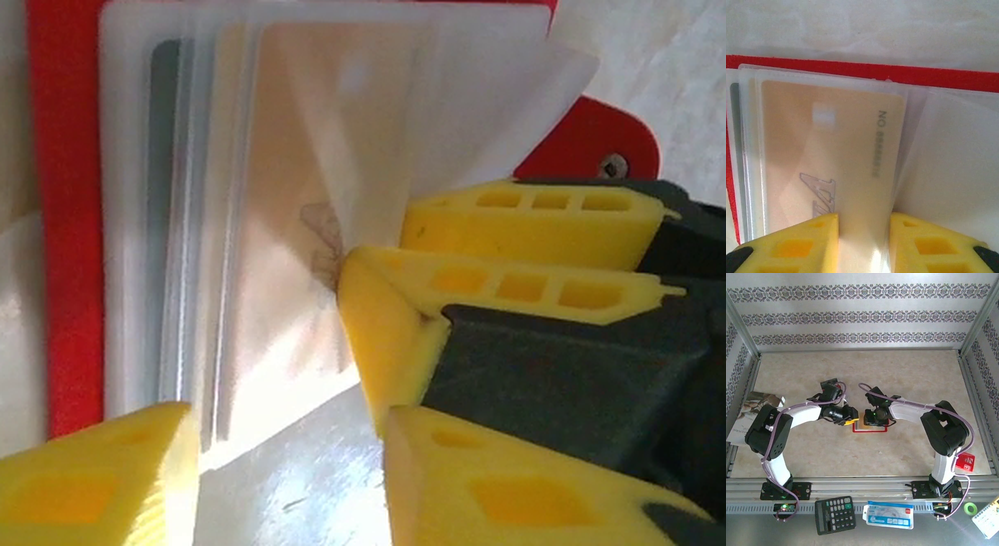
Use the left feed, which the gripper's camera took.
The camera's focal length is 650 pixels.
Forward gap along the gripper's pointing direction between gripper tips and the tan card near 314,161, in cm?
5.0
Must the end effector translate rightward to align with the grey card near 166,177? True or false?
False
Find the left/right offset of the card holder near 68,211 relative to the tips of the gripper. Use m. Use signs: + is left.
0.035
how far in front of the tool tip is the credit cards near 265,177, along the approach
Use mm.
41
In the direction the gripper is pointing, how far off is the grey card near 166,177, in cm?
2.7
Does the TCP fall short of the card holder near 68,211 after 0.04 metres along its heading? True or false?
False
